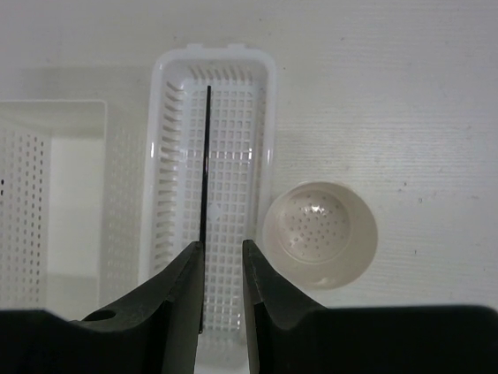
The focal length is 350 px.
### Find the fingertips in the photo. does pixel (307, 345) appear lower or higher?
In the photo, pixel (307, 345) appears lower than the fingertips.

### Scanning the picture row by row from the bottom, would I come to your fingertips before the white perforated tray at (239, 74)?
Yes.

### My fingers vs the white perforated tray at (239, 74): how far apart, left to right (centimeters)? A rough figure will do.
Looks like 1 centimeter to the right.

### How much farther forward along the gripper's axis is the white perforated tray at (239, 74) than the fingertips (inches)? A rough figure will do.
Around 8 inches to go.

